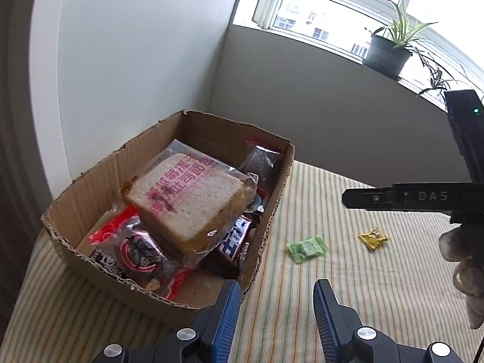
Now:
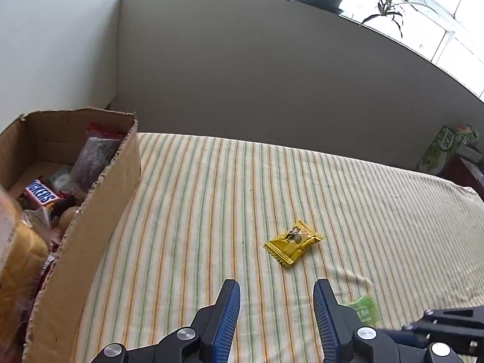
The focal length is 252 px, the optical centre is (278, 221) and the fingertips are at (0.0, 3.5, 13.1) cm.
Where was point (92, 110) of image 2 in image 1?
[252, 126]
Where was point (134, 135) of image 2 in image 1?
[292, 154]
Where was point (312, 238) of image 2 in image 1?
[384, 237]
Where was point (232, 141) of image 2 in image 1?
[331, 173]
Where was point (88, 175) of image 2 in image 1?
[258, 170]
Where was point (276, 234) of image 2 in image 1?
[363, 232]
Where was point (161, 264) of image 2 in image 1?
[302, 233]
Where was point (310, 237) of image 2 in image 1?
[383, 237]
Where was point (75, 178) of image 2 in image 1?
[246, 170]
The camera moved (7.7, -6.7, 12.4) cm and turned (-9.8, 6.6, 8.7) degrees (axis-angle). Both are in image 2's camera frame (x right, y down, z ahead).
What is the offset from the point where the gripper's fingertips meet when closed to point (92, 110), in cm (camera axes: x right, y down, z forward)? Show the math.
In image 1: (252, 126)
Lens distortion: too large to triangulate
Depth ≈ 15.9 cm
Right of the camera ≈ -16.3 cm
Down from the camera ≈ -9.7 cm
Offset = (right, down, depth) - fingertips = (-16.3, -9.7, 15.9) - (0.0, 3.5, 13.1) = (-16.3, -13.2, 2.8) cm
Would the fingertips close on that exact spot? no
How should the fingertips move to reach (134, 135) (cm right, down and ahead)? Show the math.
In image 1: (292, 154)
Lens distortion: too large to triangulate
Depth ≈ 16.3 cm
Right of the camera ≈ -11.0 cm
Down from the camera ≈ -6.6 cm
Offset = (right, down, depth) - fingertips = (-11.0, -6.6, 16.3) - (0.0, 3.5, 13.1) = (-11.0, -10.1, 3.2) cm
Would the fingertips close on that exact spot? no
